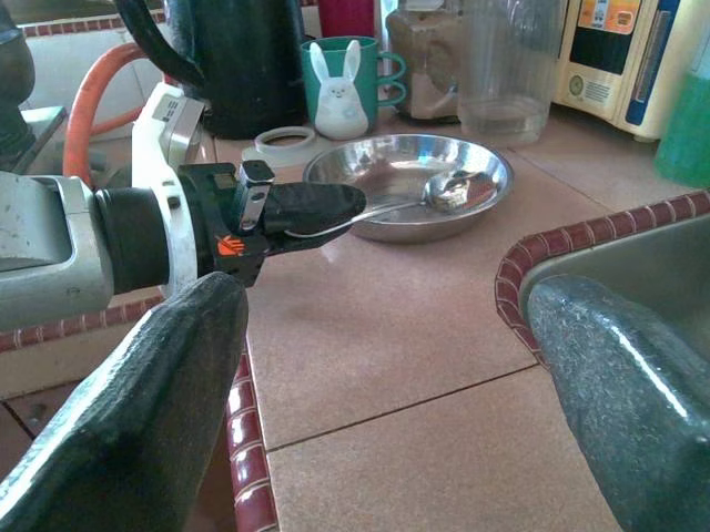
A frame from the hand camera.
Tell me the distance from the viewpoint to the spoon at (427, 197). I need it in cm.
36.5 centimetres.
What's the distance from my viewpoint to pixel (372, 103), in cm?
46.7 centimetres.
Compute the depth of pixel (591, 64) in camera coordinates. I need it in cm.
41.7 centimetres.
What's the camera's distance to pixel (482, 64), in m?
0.422 metres.
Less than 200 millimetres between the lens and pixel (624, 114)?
No.
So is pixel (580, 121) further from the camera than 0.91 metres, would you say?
No.
